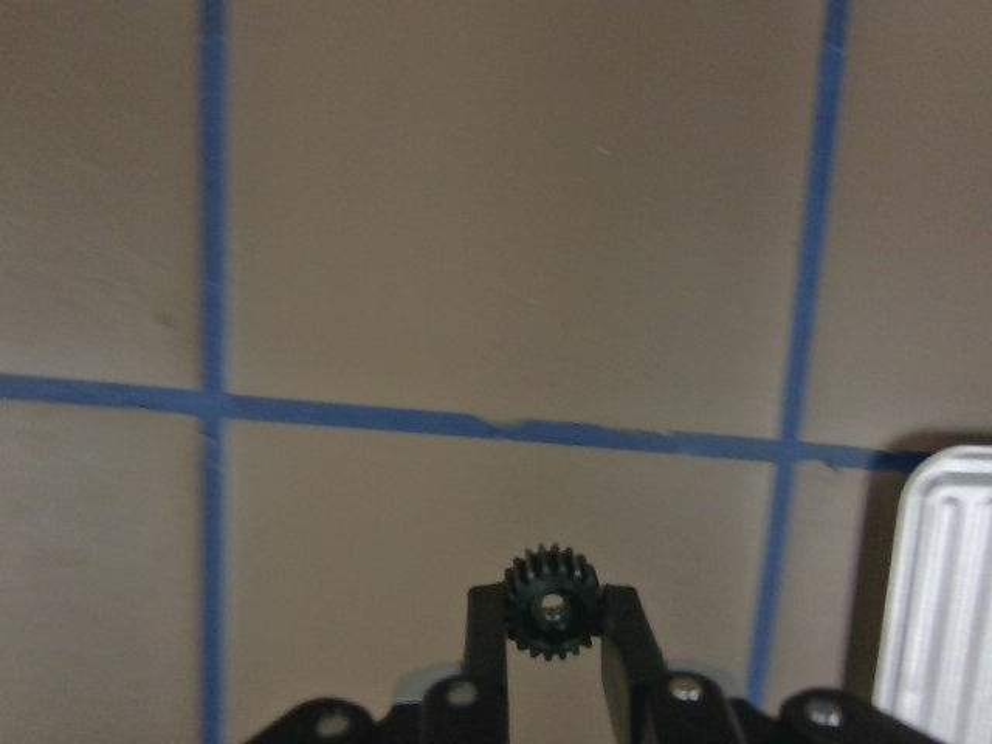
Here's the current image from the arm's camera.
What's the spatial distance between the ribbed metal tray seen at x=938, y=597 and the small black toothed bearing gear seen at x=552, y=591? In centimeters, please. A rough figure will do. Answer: 27 cm.
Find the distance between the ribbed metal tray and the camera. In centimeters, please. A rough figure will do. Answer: 33 cm.
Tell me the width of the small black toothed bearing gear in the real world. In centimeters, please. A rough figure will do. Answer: 2 cm.
